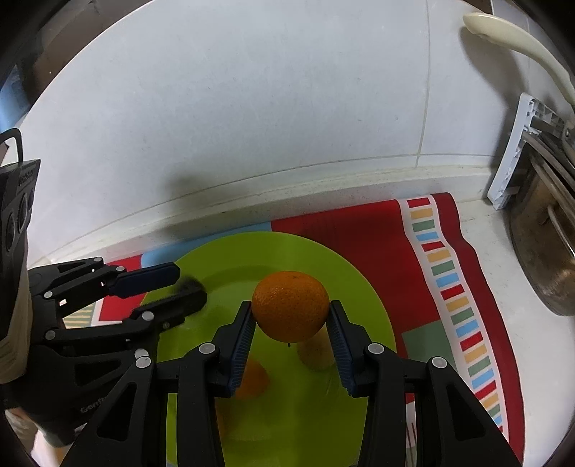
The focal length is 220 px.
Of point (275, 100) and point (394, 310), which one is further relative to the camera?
point (394, 310)

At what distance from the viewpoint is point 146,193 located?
0.181 metres

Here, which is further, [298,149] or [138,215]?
[138,215]

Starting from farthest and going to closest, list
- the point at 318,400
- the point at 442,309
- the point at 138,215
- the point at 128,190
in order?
the point at 138,215 → the point at 128,190 → the point at 442,309 → the point at 318,400

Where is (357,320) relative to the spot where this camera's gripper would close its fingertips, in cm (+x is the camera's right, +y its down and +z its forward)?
(4.6, 1.5, 1.5)

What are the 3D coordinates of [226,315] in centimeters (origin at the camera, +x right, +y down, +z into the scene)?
(-5.3, 5.7, 17.3)

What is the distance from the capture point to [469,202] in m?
0.211

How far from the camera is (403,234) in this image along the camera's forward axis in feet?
0.631

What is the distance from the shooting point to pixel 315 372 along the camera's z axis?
0.135m

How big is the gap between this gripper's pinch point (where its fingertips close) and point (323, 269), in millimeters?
53

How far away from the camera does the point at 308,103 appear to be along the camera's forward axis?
0.142 metres

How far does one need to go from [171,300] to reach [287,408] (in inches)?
4.10

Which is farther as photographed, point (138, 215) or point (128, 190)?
point (138, 215)

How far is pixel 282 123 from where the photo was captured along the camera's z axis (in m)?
0.153

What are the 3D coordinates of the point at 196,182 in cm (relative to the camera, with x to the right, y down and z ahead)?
(-8.6, -5.9, 18.4)

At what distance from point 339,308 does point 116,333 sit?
113 mm

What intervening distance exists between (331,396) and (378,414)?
0.313 ft

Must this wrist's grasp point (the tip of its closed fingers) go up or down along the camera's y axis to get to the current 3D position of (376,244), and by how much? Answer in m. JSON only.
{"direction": "up", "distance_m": 0.039}

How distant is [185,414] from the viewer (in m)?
0.042

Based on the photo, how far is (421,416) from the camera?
0.048 m

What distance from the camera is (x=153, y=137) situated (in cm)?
14.0

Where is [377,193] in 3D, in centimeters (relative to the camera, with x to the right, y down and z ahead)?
(8.4, -5.1, 19.8)

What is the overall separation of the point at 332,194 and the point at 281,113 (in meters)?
0.085

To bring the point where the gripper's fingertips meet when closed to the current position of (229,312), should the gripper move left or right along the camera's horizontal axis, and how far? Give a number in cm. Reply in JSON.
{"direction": "left", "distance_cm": 5.2}

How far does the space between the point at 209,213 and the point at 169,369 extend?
0.158 metres

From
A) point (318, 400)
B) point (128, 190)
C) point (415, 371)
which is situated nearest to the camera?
point (415, 371)

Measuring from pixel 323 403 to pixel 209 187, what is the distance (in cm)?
19.9
